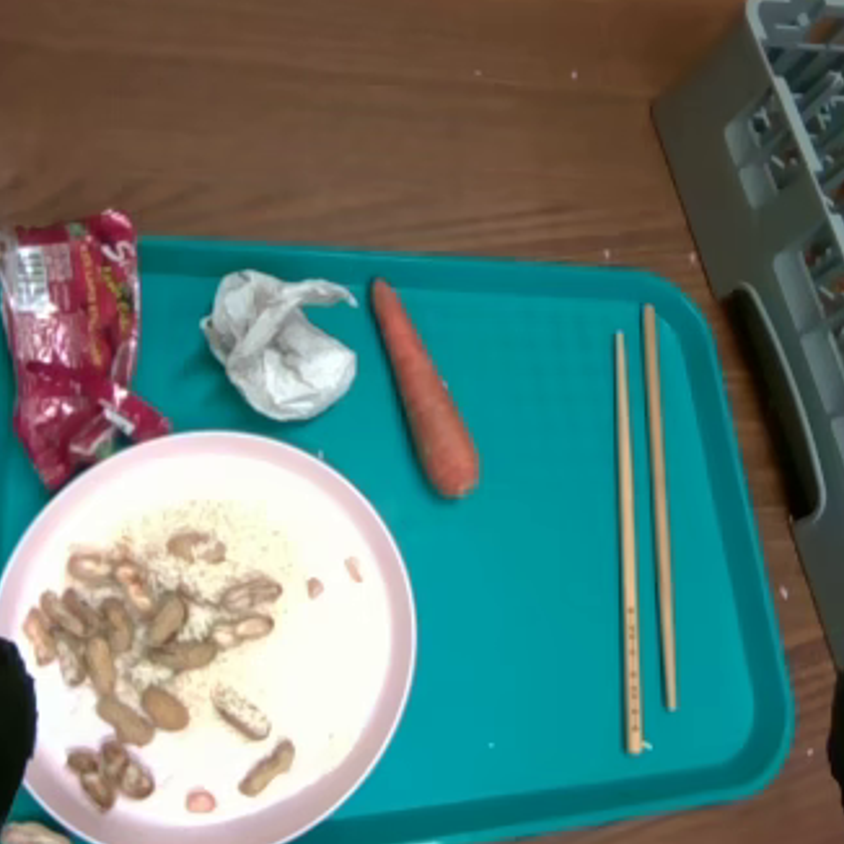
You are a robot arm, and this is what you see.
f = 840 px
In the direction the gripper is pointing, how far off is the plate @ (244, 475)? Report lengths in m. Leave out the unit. 0.278
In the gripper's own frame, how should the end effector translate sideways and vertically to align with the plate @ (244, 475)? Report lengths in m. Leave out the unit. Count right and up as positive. [-0.092, -0.146]
